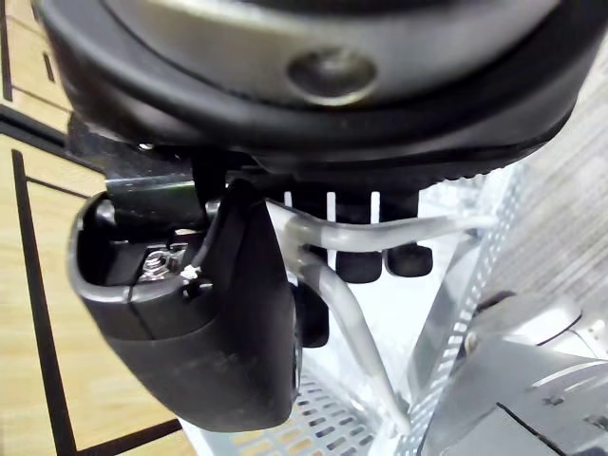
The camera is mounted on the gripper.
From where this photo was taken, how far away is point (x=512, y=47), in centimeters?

Roughly 4.6 centimeters from the viewpoint.

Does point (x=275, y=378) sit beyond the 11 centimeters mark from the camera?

no

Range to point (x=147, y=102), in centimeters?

Somewhere near 4.8 centimeters.

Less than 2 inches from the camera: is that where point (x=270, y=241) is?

no

